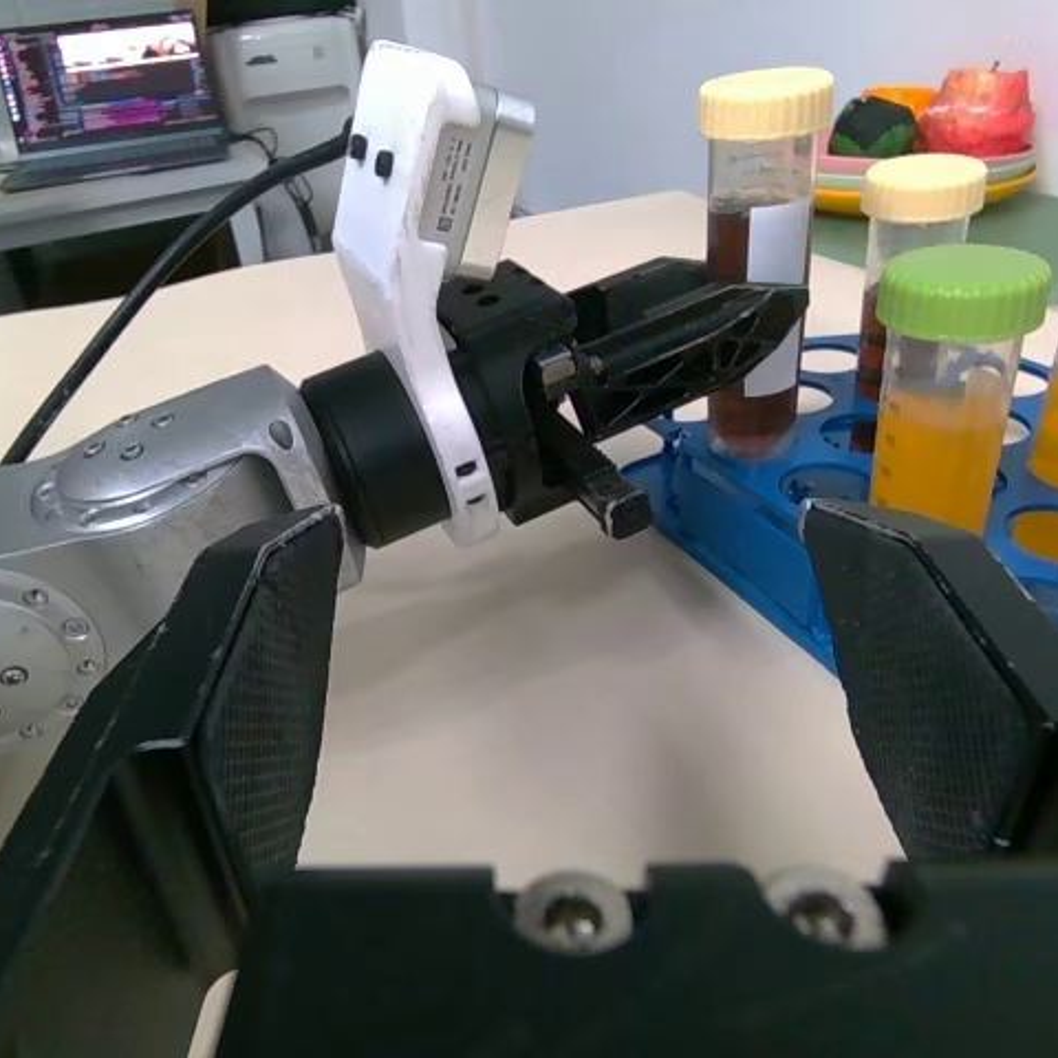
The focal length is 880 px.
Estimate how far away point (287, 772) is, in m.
0.08
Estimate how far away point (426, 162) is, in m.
0.18
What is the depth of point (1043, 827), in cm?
6.5
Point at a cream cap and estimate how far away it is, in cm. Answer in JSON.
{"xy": [759, 104], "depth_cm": 22.1}
